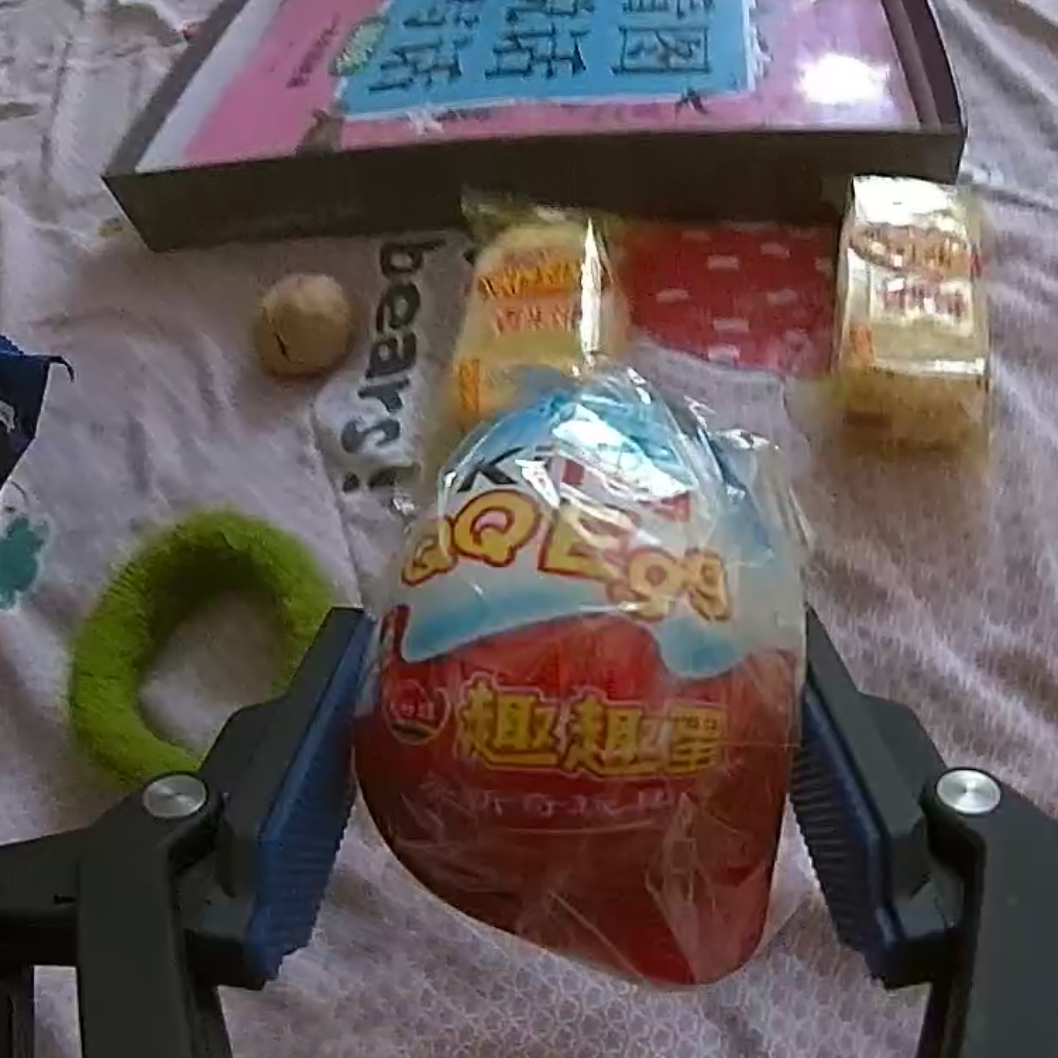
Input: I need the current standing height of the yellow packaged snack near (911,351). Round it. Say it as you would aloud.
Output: One inch
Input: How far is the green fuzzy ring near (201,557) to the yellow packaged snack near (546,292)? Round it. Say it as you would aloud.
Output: Four inches
